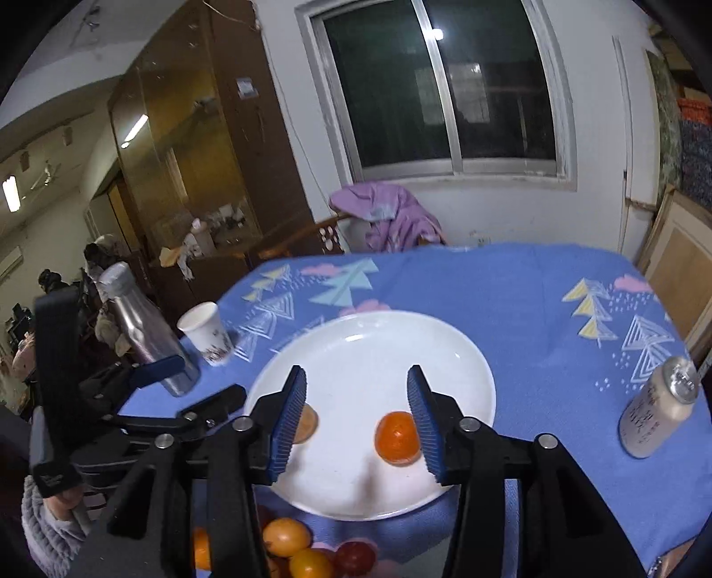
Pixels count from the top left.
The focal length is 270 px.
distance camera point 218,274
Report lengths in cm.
Somewhere near 118.5 centimeters.
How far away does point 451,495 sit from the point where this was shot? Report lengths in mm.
That's 184 millimeters.
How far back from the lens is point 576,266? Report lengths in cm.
37.0 centimeters or so.
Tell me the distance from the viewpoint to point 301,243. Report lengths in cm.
Roughly 124.2 centimeters from the viewpoint.
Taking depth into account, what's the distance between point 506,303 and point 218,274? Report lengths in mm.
Roughly 1215 millimeters in a straight line.
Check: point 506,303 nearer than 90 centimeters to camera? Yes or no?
yes
